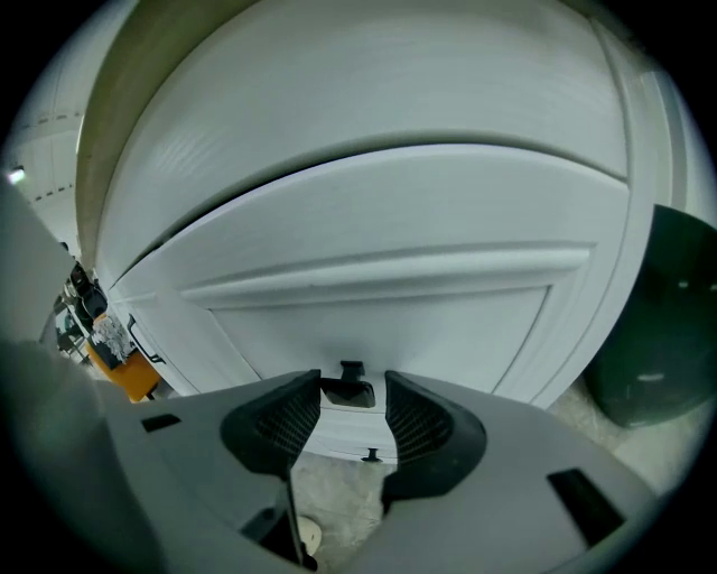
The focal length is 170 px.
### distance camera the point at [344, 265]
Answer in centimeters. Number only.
6.2

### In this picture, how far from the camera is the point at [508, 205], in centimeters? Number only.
3.9

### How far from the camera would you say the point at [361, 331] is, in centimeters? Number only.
8.8

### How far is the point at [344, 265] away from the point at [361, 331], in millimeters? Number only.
41

